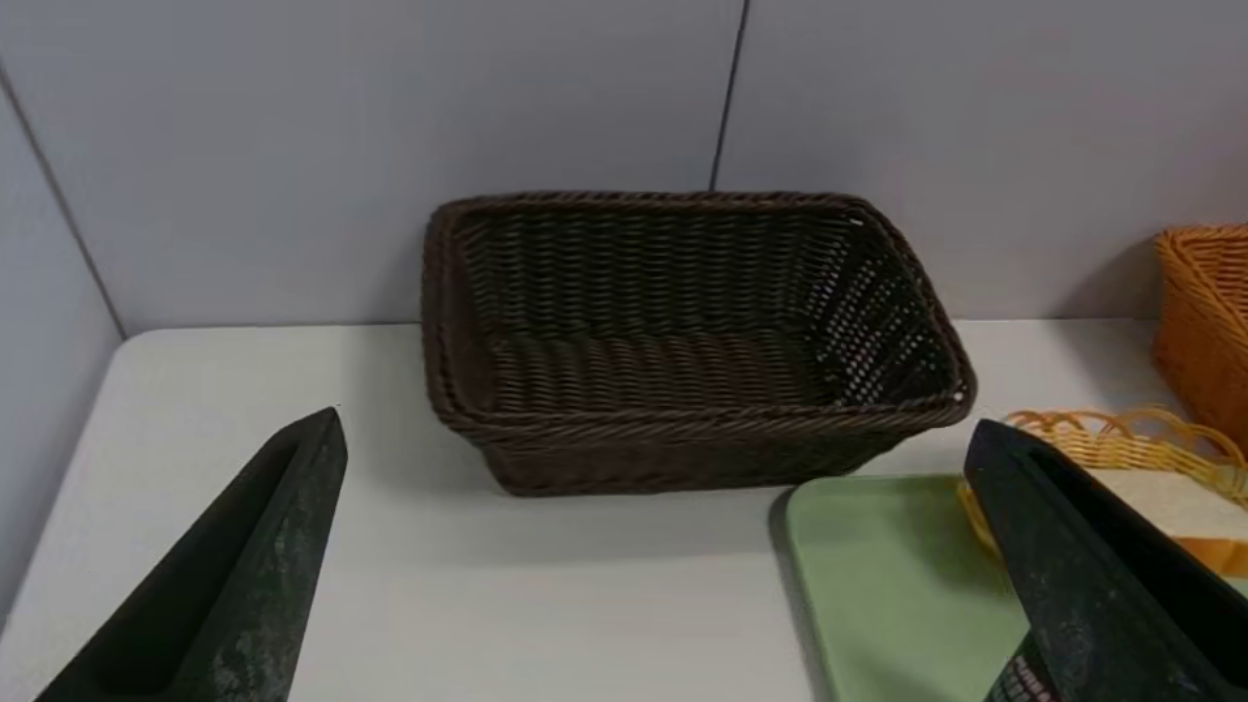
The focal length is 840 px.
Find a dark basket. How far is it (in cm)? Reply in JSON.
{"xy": [686, 342], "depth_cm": 59.4}
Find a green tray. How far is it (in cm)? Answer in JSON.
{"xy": [918, 619], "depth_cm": 46.8}
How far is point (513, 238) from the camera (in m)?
0.535
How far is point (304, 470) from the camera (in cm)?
10.6
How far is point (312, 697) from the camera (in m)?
0.422
